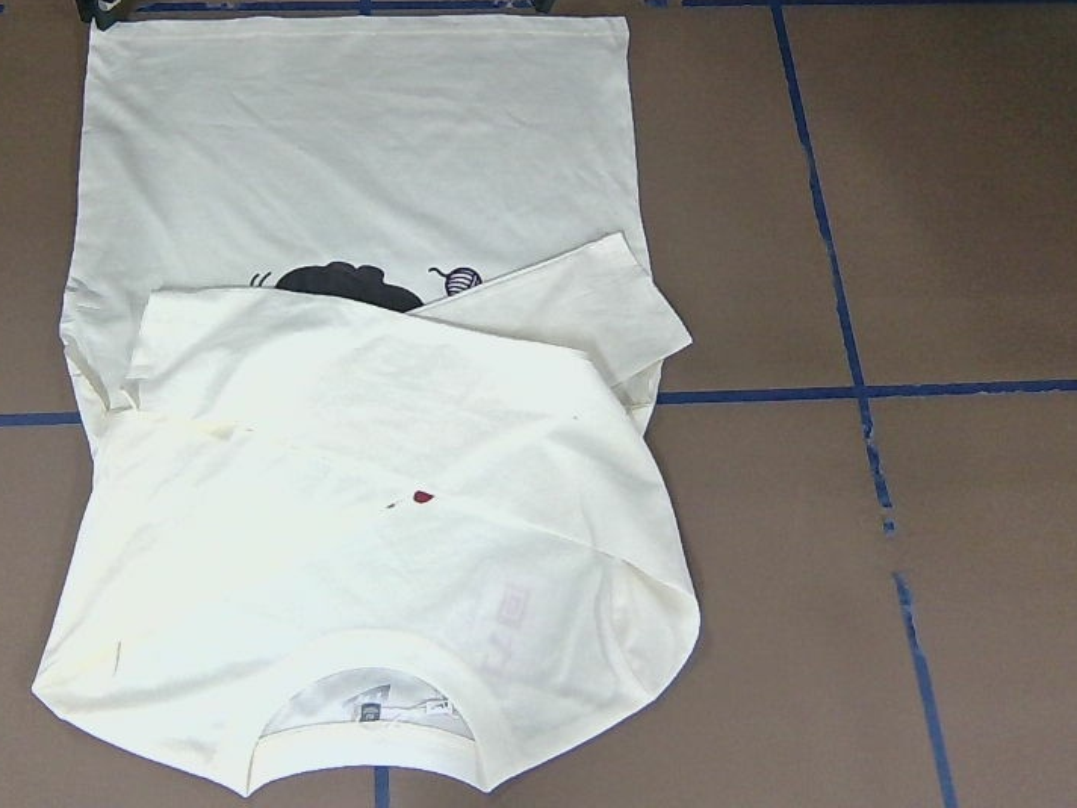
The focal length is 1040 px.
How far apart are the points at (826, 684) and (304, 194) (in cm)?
56.4
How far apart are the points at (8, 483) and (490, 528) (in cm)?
37.0
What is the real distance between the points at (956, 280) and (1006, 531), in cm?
21.6
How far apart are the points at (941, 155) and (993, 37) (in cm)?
15.6
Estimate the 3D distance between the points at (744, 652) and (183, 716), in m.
0.406
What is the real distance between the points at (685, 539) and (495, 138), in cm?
38.3
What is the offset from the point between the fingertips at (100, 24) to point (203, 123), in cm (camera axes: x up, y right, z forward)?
-9.3, 9.9, -2.0
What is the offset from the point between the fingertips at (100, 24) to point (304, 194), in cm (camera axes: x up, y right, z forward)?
-15.9, 19.3, -4.6
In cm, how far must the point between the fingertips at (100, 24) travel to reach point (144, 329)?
30.4
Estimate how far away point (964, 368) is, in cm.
87.1
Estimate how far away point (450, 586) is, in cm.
77.7
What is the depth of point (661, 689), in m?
0.751
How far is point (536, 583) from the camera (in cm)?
78.0
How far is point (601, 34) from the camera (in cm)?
99.3
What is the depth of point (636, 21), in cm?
100.9
